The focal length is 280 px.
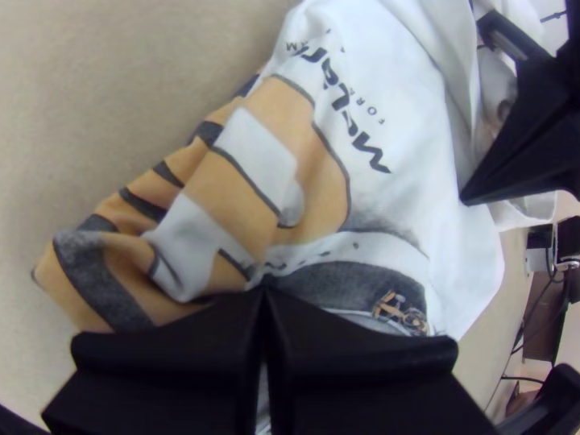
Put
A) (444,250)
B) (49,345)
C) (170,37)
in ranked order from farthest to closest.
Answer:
1. (444,250)
2. (170,37)
3. (49,345)

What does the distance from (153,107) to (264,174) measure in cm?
5.7

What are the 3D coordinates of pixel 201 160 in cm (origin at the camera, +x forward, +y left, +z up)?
(8.7, 2.9, 1.9)

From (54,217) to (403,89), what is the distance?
16.3 centimetres

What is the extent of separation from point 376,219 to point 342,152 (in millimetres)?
30

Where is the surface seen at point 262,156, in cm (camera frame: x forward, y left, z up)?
(8.8, 0.9, 2.0)

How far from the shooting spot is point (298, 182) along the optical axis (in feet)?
0.312

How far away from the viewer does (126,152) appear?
92 mm

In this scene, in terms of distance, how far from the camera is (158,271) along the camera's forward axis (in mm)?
75

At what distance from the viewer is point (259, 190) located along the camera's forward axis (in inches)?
3.48

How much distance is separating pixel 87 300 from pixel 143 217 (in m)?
0.032

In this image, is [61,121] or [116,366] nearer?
[116,366]

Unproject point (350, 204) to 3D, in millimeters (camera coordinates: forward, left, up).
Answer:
(104, -23, 5)

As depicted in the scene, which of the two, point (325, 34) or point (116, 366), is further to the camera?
point (325, 34)

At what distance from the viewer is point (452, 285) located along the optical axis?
5.07 inches

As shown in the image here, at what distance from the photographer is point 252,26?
4.73 inches

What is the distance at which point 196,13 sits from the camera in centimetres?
10.6

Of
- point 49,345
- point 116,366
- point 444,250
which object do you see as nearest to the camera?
point 116,366

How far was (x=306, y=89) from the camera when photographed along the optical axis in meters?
0.092

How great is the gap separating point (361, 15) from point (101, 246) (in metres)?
0.150

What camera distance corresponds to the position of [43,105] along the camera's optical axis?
0.242ft

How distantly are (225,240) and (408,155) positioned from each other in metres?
0.086

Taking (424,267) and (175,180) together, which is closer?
(175,180)
